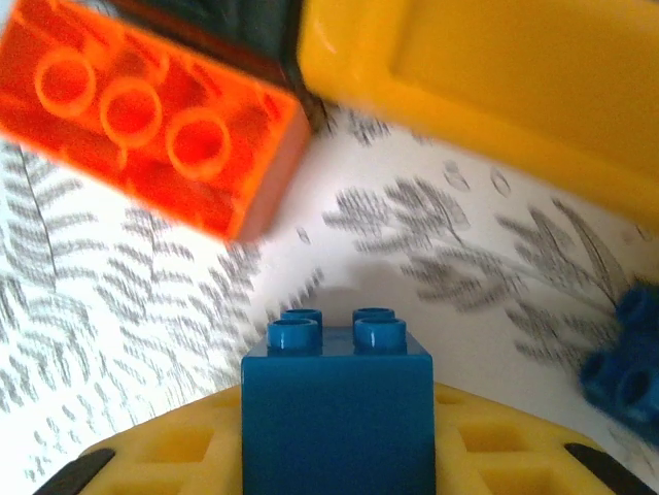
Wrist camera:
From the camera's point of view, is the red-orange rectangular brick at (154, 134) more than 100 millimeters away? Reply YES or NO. NO
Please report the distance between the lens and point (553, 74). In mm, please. 56 millimeters
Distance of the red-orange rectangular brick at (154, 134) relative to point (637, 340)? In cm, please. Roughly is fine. 11 centimeters
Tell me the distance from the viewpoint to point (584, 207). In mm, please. 94 millimeters
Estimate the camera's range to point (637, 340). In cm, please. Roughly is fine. 9 centimeters
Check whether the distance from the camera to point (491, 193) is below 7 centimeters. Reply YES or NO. NO
